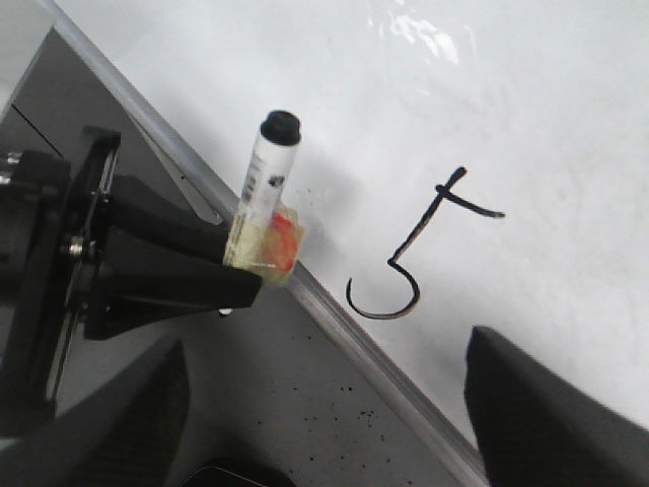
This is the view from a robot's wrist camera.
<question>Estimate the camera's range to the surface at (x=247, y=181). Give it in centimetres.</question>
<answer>20.6 cm</answer>
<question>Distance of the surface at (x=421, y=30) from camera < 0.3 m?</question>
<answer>Yep</answer>
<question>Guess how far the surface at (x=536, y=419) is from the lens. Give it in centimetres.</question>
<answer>8.2 cm</answer>
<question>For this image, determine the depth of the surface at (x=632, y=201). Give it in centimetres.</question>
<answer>18.0 cm</answer>
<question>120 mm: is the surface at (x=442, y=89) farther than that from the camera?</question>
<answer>Yep</answer>
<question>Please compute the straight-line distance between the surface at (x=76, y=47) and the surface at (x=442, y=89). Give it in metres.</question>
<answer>0.349 m</answer>
